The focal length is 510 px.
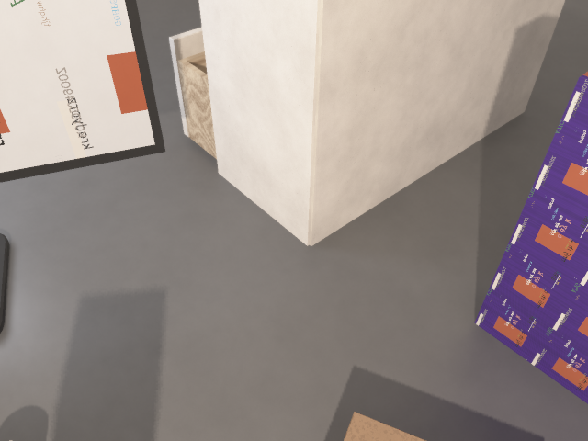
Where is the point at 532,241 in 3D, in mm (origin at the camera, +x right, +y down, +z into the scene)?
(204, 18, 438)

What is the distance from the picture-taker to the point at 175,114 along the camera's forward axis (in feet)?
2.75

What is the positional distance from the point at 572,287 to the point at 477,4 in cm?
33.9

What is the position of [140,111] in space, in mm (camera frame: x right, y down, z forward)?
(-147, -104, 488)

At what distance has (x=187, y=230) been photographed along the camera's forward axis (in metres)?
0.64

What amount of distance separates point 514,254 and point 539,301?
49 mm

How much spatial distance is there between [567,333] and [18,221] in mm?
630

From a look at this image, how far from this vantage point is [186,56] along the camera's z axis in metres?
0.70

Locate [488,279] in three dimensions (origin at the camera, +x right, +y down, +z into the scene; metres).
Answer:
(0.223, 0.068, 0.586)

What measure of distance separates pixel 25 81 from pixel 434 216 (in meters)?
0.48

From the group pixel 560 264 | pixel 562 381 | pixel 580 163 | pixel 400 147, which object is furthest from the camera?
pixel 400 147

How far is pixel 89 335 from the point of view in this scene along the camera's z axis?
52.5 cm

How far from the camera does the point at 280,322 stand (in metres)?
0.54

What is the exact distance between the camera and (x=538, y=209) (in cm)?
41.9

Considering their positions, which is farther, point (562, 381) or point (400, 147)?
point (400, 147)

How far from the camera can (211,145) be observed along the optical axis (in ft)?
2.39

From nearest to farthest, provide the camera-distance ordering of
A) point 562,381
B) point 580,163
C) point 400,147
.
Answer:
point 580,163 < point 562,381 < point 400,147

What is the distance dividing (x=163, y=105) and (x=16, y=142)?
0.41 m

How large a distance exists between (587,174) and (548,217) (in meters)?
0.05

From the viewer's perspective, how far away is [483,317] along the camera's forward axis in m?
0.53

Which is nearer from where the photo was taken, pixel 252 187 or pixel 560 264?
pixel 560 264

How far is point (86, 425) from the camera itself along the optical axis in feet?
1.50
